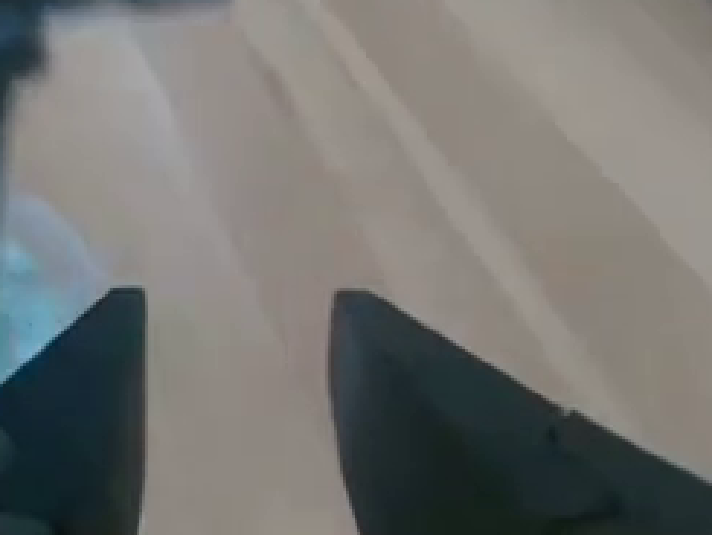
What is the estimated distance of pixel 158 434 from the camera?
32.5 cm

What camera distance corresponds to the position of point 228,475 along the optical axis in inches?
12.39

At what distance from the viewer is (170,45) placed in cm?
45.9

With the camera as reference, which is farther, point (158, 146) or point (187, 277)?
point (158, 146)

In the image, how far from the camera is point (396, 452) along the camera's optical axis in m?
0.087

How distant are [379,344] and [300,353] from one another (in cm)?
25.4

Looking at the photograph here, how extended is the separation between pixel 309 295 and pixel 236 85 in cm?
12.7

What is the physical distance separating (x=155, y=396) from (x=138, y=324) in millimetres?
250

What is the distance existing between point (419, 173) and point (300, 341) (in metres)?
0.091

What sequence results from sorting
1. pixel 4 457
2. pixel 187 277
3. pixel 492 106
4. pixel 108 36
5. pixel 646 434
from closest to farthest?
pixel 4 457 → pixel 646 434 → pixel 187 277 → pixel 492 106 → pixel 108 36

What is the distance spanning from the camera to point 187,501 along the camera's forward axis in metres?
0.310

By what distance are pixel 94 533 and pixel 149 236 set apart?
0.322 m

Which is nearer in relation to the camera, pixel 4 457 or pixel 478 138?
pixel 4 457

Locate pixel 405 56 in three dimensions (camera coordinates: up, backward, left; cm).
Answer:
(9.6, -43.7, -2.1)

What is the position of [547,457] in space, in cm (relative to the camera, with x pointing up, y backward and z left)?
(-1.3, -7.2, -1.3)

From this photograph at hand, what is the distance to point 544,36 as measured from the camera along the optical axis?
438mm

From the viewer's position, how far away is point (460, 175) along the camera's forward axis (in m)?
0.389

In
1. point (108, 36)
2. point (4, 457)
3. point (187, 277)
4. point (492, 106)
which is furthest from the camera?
point (108, 36)

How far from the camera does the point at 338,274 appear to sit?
14.31 inches

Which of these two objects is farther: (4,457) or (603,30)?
(603,30)

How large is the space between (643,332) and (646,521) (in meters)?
0.287

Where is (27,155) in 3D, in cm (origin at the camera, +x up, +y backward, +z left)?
(5.1, -41.7, 15.2)

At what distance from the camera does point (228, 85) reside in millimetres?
436
